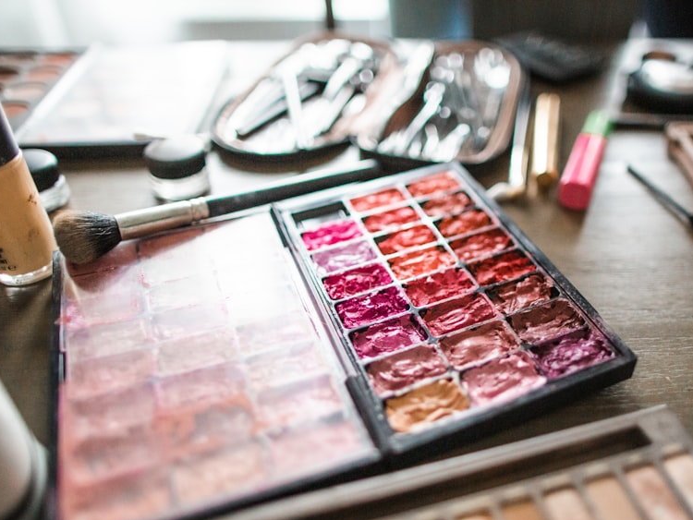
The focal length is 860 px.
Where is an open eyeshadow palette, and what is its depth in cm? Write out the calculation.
Position in the image: (304, 353)
Edges: (54, 422), (567, 284)
Apparent size = √((567 - 54)² + (422 - 284)²) = 531 px
Real size ≈ 22.7 cm
Distance from the camera = focal length · real size / apparent size = 860 · 22.7 / 531 = 36.8 cm
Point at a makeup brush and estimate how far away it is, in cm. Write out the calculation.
Position in the image: (173, 215)
Edges: (56, 240), (378, 168)
Apparent size = √((378 - 56)² + (240 - 168)²) = 330 px
Real size ≈ 16.0 cm
Distance from the camera = focal length · real size / apparent size = 860 · 16.0 / 330 = 41.7 cm
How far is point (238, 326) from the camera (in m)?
0.378
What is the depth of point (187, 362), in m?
0.360
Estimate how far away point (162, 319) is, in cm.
38.0
